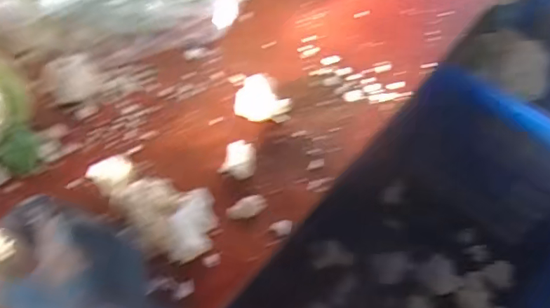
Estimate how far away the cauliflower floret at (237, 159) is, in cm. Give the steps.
Opposite edges: (246, 141), (234, 177)
Physical size: about 3.7 cm
Size in the image = sqrt((246 - 234)^2 + (177 - 141)^2) = 38 px
Focal length: about 500 px
Distance = focal length * physical size / size in the image = 500 * 3.7 / 38 = 48.7 cm
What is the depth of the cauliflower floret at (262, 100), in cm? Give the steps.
Opposite edges: (234, 100), (291, 100)
Physical size: about 6.1 cm
Size in the image = 291 - 234 = 57 px
Distance = focal length * physical size / size in the image = 500 * 6.1 / 57 = 53.5 cm
